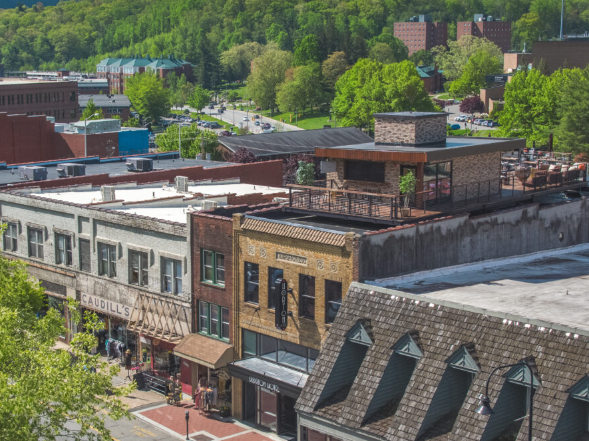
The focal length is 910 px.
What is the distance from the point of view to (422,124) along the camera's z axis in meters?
43.6

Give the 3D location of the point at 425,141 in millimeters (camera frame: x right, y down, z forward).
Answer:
(6262, -3784, 43927)

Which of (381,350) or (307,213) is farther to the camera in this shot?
(307,213)

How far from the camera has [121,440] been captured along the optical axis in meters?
38.4

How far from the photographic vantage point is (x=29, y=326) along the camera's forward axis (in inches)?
1049

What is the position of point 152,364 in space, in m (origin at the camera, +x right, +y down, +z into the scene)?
(-7.30, 7.37, 46.19)

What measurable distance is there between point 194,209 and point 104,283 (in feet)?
21.7

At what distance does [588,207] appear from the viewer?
155 feet

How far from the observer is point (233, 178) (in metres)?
65.2

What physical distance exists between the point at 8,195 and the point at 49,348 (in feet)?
106

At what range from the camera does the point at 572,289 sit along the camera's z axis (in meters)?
35.3

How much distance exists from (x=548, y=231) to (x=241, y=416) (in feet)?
57.3

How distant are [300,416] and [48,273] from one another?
24.7 m

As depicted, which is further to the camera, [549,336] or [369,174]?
[369,174]

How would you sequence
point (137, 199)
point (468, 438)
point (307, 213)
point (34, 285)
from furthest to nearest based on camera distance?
1. point (137, 199)
2. point (307, 213)
3. point (34, 285)
4. point (468, 438)

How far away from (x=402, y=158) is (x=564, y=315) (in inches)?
496

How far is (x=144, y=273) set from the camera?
4618cm

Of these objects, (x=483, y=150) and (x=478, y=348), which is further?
(x=483, y=150)

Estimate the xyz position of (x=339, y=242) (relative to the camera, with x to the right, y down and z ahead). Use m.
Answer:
(1.76, 0.86, 35.48)

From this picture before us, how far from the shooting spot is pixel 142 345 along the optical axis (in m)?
46.9

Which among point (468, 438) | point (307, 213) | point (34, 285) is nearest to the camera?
point (468, 438)

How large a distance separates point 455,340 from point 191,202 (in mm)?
24817

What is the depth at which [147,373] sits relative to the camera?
4573cm
